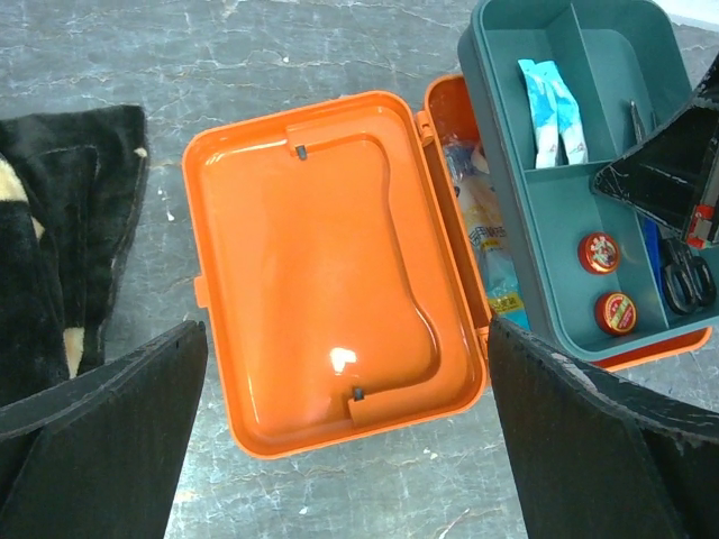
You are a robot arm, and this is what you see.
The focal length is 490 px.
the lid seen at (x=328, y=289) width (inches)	6.4
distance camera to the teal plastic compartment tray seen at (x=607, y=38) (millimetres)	335
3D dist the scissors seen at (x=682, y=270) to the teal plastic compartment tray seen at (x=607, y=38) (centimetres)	16.8
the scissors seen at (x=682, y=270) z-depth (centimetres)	29.3
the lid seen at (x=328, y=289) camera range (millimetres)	328
